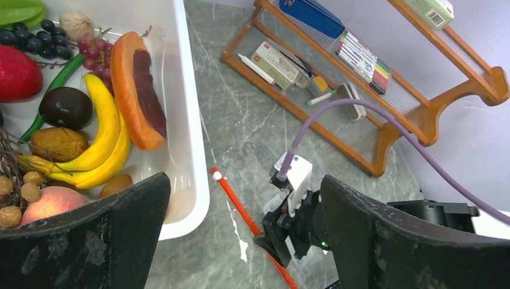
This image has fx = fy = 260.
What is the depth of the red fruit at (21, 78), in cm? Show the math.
True size ≈ 6.7 cm
Edge pixels: (21, 52), (21, 101)
Size in the image = 101 − 52 = 49 px
Depth = focal length × true size ÷ size in the image = 260 × 6.7 ÷ 49 = 35.6 cm
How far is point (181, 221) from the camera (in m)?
0.286
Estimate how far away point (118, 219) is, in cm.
9.2
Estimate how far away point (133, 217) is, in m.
0.103
